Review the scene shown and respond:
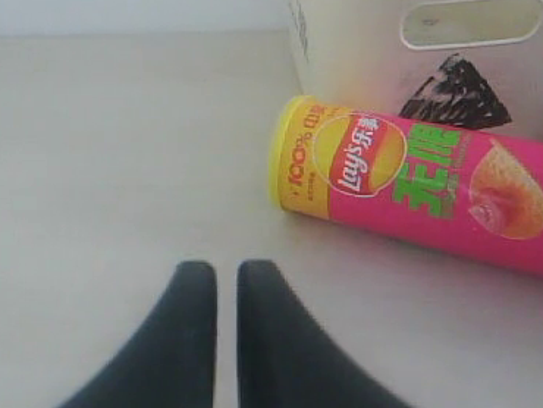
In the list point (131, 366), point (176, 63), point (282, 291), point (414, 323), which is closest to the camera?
point (131, 366)

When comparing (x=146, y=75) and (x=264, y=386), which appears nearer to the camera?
(x=264, y=386)

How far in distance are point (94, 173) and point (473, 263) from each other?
0.26 metres

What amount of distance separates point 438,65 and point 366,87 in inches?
1.77

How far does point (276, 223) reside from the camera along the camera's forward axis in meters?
0.45

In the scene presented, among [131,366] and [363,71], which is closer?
[131,366]

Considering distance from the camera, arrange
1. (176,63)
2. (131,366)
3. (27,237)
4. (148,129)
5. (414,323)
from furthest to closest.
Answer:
(176,63)
(148,129)
(27,237)
(414,323)
(131,366)

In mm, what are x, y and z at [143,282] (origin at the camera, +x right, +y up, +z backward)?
(-72, -44, -409)

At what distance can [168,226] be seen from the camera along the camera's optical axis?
0.45m

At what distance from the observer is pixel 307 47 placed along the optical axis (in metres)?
0.49

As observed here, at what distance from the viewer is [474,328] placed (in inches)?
14.82

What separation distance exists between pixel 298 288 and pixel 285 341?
313mm

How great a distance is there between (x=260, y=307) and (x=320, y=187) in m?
0.31

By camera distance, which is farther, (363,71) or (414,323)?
(363,71)

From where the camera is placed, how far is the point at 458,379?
35.2 centimetres

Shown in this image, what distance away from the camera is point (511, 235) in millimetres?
379

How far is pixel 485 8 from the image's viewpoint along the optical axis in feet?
1.74

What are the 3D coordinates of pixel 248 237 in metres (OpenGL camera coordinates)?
(-0.014, -0.020, -0.438)

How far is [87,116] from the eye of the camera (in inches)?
22.22

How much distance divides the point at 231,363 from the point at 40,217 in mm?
369

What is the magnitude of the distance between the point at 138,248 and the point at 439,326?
0.18 m

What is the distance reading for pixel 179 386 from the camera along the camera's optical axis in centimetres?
7.7

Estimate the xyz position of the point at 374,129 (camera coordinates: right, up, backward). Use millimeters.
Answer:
(57, 41, -403)
